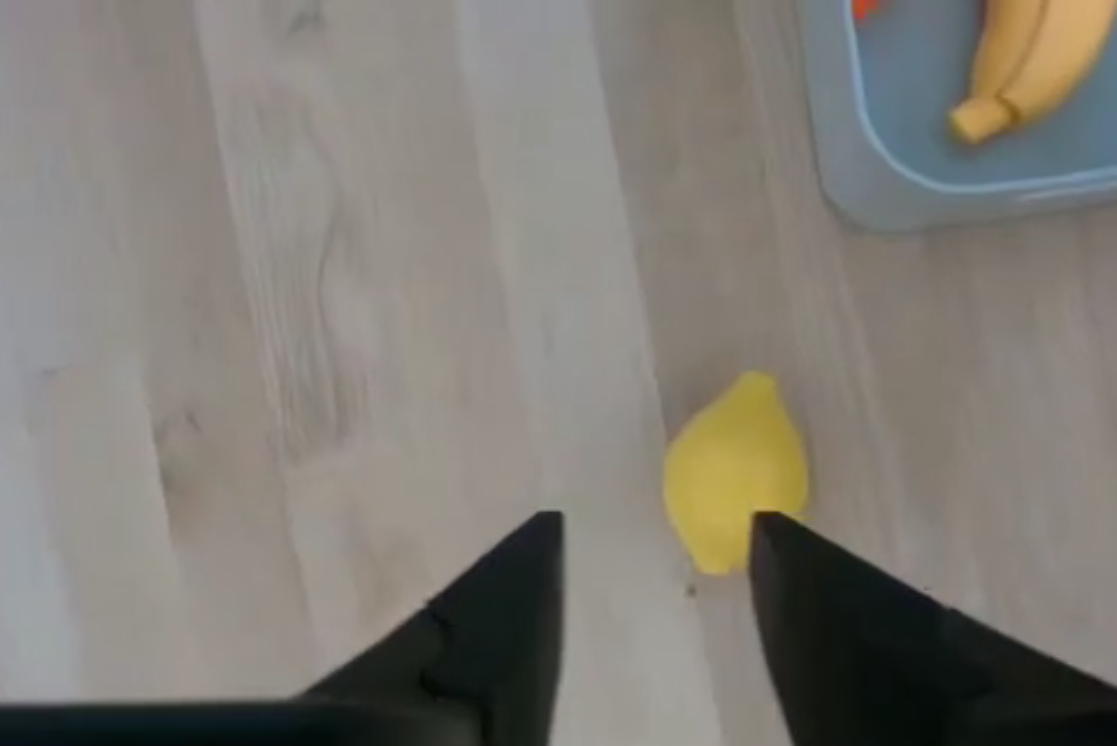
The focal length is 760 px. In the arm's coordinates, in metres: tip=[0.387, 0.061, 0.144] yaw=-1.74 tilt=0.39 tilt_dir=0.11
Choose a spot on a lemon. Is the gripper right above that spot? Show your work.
Lemon: at (732, 470)
Where the gripper would land: (676, 498)
Offset right in the image ≈ 0.017 m
Offset up in the image ≈ 0.008 m
Image right, in the arm's axes = (cos(yaw), sin(yaw)) = (cos(-1.74), sin(-1.74)) = (-0.168, -0.986)
Image up, in the arm's axes = (-sin(yaw), cos(yaw)) = (0.986, -0.168)
Move = offset right × image right + offset up × image up = 0.017 × (-0.168, -0.986) + 0.008 × (0.986, -0.168) = (0.005, -0.018) m
Target = tip + move = (0.387, 0.061) + (0.005, -0.018) = (0.392, 0.043) m
Length of the move = √(0.005² + (-0.018)²) = 0.019 m
Lined up (within 0.02 m)? 0.019 < 0.02, so yes
